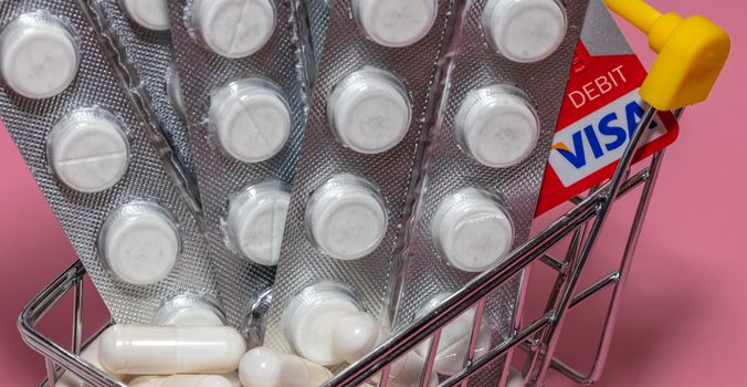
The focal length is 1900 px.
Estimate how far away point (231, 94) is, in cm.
26.4
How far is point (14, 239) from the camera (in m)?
0.338
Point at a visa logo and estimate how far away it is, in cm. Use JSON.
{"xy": [599, 138], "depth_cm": 27.6}
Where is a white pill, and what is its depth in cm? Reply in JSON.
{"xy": [170, 349], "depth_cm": 27.0}
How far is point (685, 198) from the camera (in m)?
0.356
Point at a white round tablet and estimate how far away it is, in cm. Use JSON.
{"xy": [497, 126], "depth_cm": 26.7}
